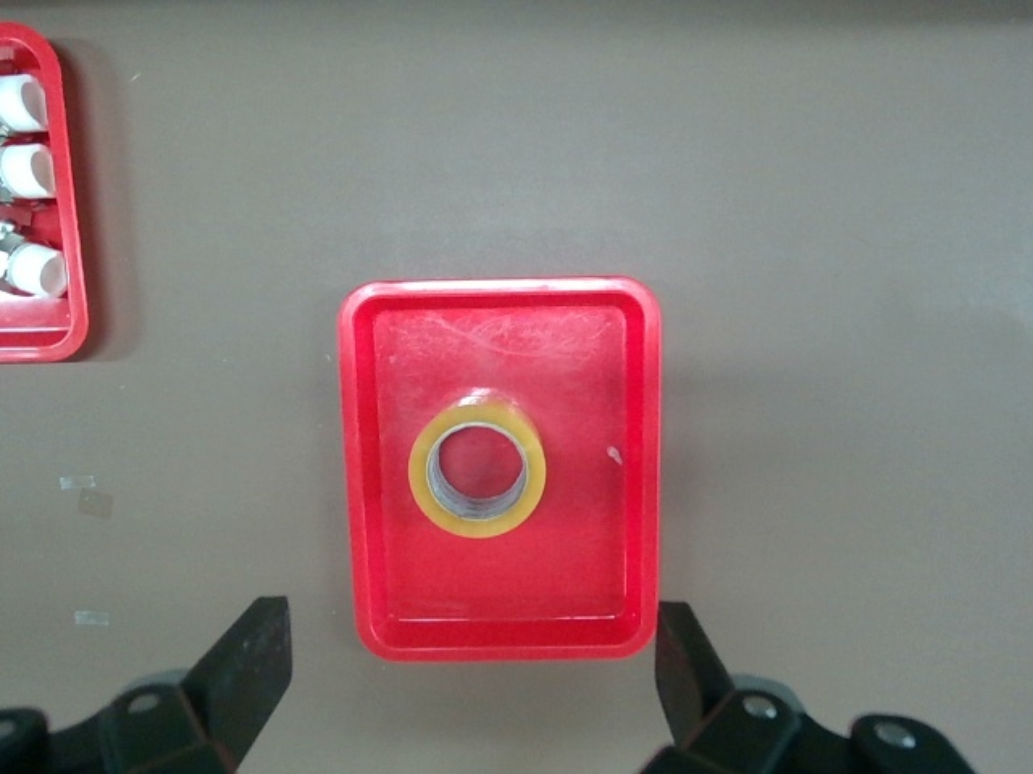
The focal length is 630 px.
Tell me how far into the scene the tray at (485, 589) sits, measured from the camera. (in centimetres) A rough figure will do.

I'd estimate 57 centimetres.

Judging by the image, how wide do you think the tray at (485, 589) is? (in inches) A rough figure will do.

My estimate is 10 inches.

